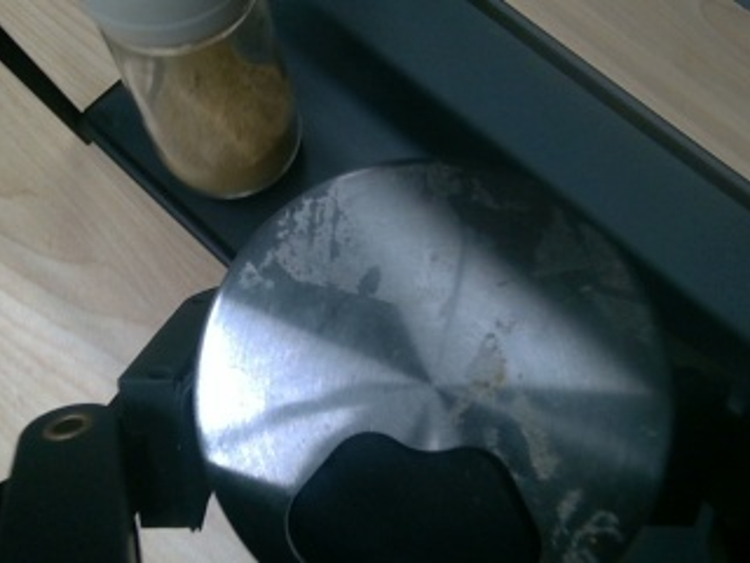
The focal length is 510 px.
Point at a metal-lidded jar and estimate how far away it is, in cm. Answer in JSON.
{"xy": [193, 48], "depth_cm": 17.9}
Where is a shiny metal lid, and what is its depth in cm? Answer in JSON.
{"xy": [432, 320], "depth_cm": 7.3}
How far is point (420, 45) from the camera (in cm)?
29.8
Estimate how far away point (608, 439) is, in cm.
6.9
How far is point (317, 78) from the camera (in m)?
0.29
